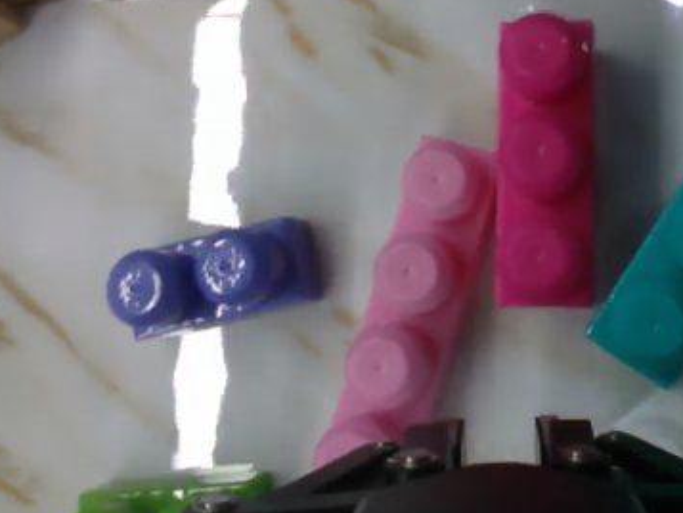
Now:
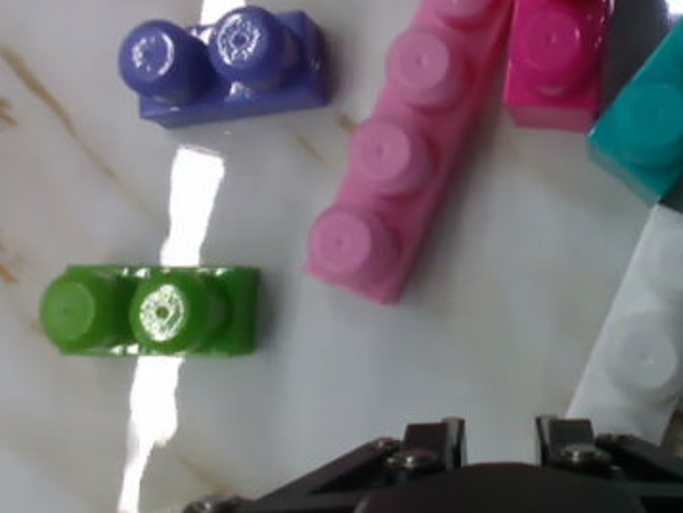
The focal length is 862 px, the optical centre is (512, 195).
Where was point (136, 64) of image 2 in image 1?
[125, 299]
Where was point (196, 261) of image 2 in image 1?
[209, 463]
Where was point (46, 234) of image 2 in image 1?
[55, 455]
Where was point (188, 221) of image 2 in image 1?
[196, 428]
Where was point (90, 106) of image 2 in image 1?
[87, 320]
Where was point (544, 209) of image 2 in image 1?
[549, 391]
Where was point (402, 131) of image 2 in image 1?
[397, 343]
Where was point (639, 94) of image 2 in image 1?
[632, 306]
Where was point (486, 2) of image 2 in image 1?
[468, 201]
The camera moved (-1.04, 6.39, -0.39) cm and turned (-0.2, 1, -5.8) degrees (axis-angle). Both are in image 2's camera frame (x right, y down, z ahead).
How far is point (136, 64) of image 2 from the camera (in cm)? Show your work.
In image 1: (125, 299)
Lens distortion: small
Corrected for the turn = (125, 299) rotated by (0.2, -1, 5.8) degrees = (98, 256)
Shift in y = 256 - 64 = 192 px
Pixels from centre = 256 - 195 = 61 px
Depth = (focal length × move down - pixels from centre × move ahead) / shift = (862 × 6.39 - 61 × (-0.39)) / 192 = (5508.18 - (-23.79)) / 192 = 5531.97 / 192 = 28.8 cm
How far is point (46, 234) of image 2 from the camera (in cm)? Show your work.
In image 1: (55, 455)
Lens distortion: small
Corrected for the turn = (55, 455) rotated by (0.2, -1, 5.8) degrees = (12, 406)
Shift in y = 406 - 234 = 172 px
Pixels from centre = 406 - 195 = 211 px
Depth = (focal length × move down - pixels from centre × move ahead) / shift = (862 × 6.39 - 211 × (-0.39)) / 172 = (5508.18 - (-82.29)) / 172 = 5590.47 / 172 = 32.5 cm
